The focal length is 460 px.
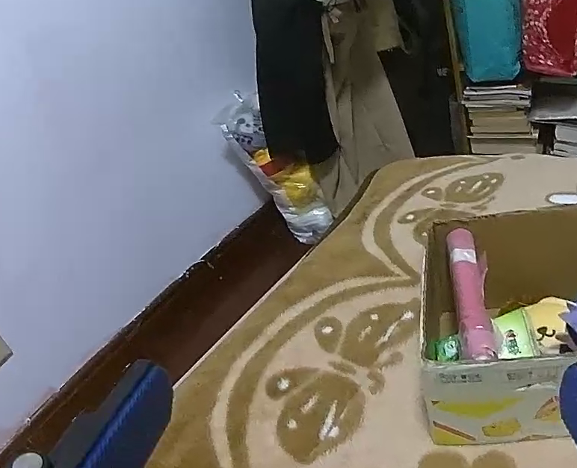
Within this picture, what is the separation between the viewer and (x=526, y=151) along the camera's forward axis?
1162 millimetres

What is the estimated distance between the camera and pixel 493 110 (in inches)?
45.12

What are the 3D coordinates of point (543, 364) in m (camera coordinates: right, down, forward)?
(0.142, 0.076, 0.226)

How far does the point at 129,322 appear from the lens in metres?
1.195

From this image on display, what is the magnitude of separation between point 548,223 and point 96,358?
3.639 ft

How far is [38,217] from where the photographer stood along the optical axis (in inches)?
37.78

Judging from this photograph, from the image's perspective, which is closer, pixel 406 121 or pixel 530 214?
pixel 530 214

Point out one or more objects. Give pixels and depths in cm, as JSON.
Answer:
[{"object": "open cardboard box", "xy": [513, 396], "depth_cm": 25.1}, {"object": "pink roll", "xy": [471, 297], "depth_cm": 28.8}, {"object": "lilac wall", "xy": [0, 43], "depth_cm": 80.4}]

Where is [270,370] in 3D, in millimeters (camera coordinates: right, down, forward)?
(-20, 132, 437)

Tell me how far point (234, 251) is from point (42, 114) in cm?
71.8

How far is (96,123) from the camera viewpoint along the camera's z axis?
1030 mm

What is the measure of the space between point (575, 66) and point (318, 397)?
102.5cm

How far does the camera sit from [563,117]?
1.065m

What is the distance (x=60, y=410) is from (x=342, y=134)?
3.507 feet

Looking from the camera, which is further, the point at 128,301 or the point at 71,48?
the point at 128,301

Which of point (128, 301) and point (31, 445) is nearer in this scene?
point (31, 445)

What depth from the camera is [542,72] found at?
38.39 inches

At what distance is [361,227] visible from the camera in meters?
0.623
